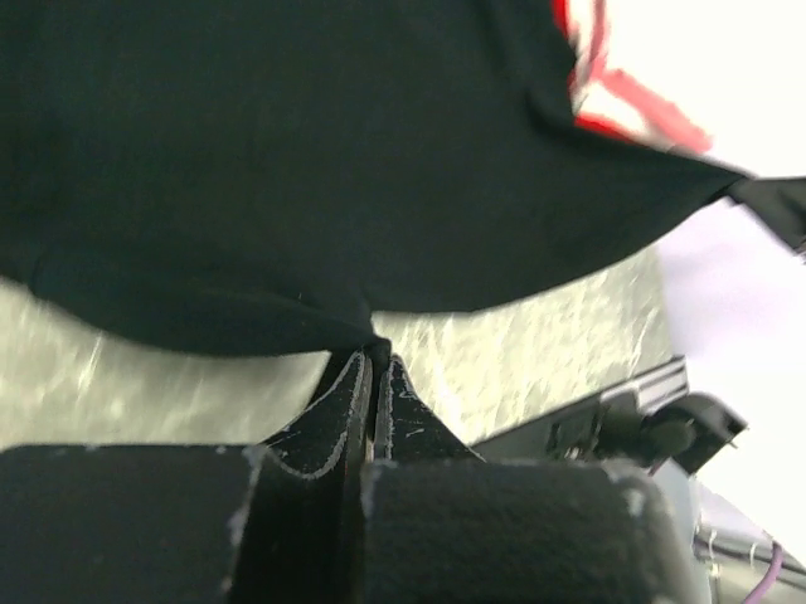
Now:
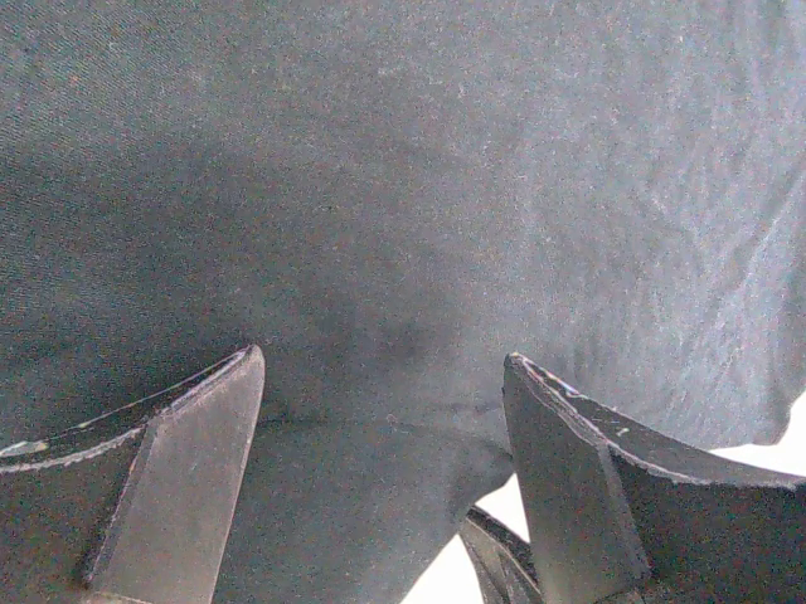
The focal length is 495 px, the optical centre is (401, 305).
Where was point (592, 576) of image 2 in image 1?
on the gripper
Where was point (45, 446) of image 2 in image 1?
on the gripper
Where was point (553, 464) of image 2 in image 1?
on the gripper
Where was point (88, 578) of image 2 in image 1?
on the gripper
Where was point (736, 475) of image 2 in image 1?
on the gripper
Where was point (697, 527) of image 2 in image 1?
on the gripper
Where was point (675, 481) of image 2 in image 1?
on the gripper
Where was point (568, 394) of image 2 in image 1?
on the gripper
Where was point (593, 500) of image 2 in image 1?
on the gripper
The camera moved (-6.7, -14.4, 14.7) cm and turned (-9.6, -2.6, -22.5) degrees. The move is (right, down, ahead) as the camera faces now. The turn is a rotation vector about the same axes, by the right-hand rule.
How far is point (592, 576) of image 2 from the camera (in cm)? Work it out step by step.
Same point in image 1: it moves with the camera, so can't triangulate
Estimated depth ~ 8.0 cm
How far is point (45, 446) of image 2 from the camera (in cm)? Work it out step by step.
Same point in image 1: it moves with the camera, so can't triangulate
Estimated depth ~ 7.7 cm
